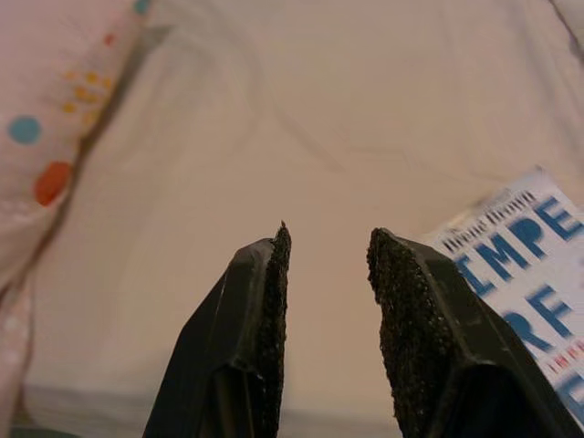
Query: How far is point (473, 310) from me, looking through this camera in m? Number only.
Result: 0.065
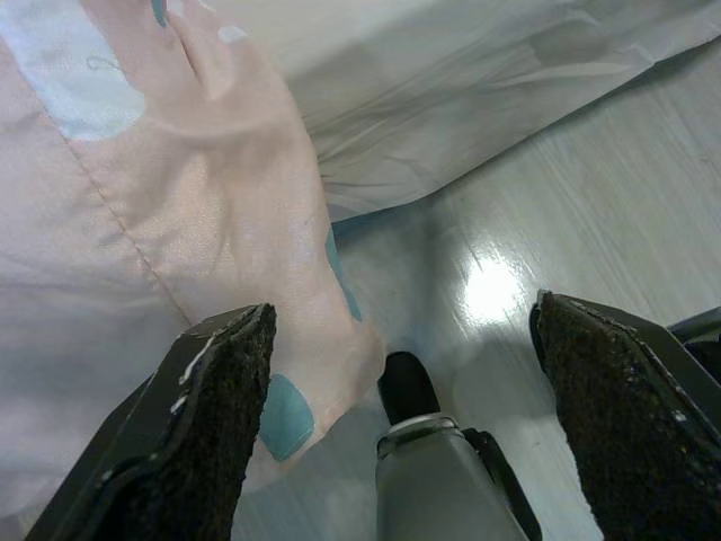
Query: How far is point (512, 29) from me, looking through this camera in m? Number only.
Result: 0.284
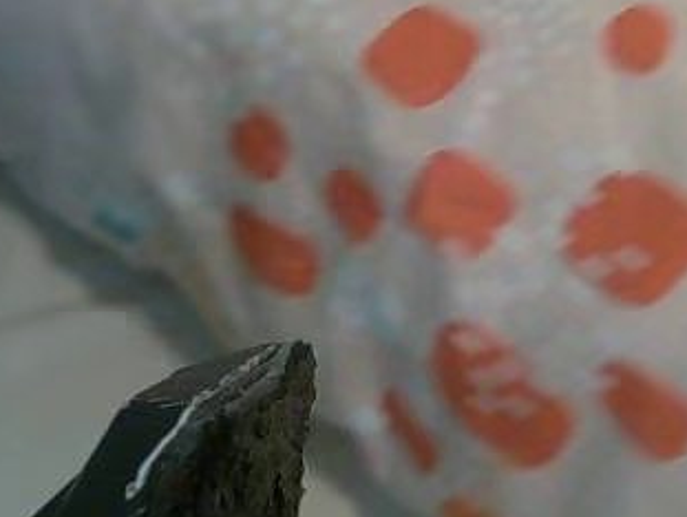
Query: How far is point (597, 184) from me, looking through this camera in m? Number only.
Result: 0.225
